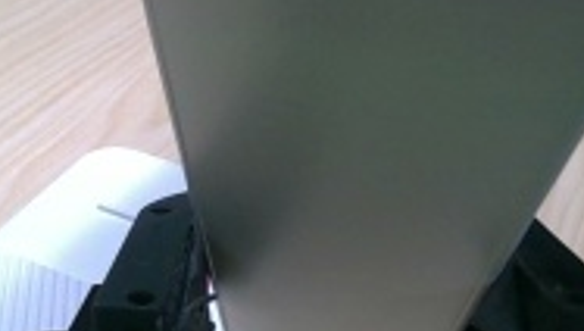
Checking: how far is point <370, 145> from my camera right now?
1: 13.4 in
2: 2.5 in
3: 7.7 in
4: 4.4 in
2
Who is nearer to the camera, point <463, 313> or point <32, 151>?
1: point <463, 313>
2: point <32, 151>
1
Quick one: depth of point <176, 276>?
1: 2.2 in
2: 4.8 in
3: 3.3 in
3
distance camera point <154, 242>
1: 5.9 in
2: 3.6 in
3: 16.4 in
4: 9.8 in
2
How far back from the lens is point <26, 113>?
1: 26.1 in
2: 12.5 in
2
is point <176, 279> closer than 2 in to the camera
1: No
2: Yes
1
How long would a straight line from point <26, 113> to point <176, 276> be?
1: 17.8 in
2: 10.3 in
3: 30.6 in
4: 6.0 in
2
